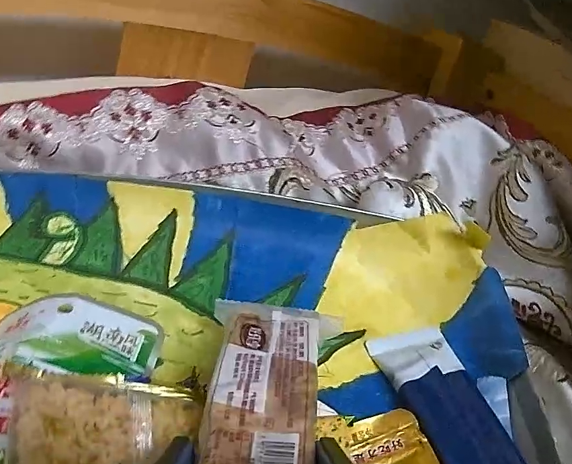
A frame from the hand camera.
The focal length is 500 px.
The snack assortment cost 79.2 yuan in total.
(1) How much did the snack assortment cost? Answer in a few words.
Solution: 79.2 yuan
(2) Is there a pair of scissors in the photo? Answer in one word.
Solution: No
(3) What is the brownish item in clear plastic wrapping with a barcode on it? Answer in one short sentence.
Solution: It is a packaged food item in a clear wrapper.
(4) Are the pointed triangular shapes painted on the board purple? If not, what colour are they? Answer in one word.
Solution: Green
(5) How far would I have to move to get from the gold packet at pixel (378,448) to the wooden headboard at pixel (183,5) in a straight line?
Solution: That's roughly 14.8 in.
